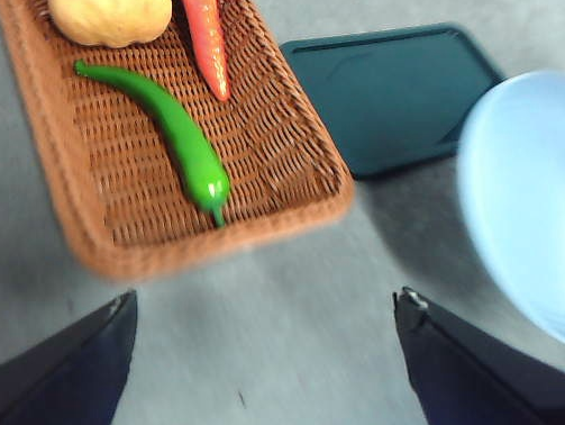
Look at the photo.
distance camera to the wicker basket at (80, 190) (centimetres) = 30.0
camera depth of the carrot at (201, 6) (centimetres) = 41.4
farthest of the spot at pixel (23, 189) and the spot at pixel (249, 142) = spot at pixel (249, 142)
